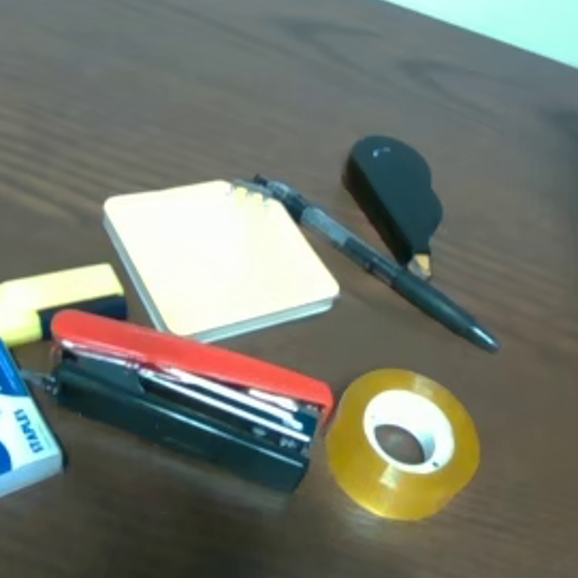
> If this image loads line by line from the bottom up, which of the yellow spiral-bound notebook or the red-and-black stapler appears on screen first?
The red-and-black stapler.
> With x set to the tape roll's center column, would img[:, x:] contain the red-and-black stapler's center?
No.
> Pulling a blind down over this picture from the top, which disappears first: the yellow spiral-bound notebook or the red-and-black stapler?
The yellow spiral-bound notebook.
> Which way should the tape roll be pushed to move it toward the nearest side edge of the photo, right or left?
Right.
